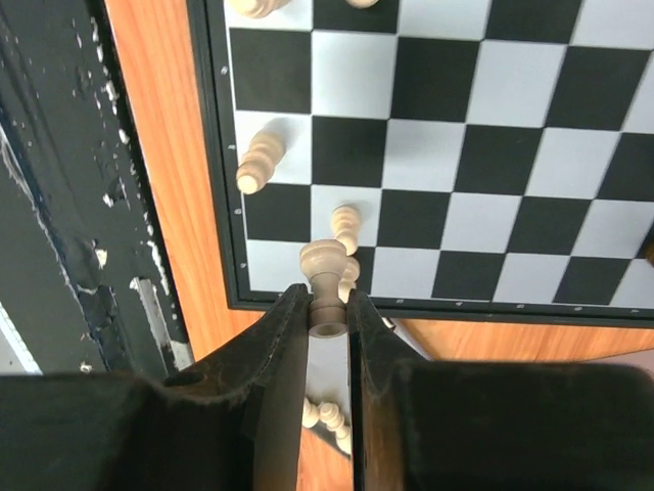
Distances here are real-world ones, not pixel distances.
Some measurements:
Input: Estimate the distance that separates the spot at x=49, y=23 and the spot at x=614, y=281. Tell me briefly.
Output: Estimated: 32.1 cm.
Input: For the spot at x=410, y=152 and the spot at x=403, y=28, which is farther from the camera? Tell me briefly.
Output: The spot at x=410, y=152 is more distant.
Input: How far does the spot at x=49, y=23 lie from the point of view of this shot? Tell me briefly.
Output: Its depth is about 20.6 cm.
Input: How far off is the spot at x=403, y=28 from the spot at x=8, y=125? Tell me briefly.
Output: roughly 20.8 cm
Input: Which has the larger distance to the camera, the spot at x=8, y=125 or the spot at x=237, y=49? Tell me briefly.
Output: The spot at x=8, y=125 is the farther one.
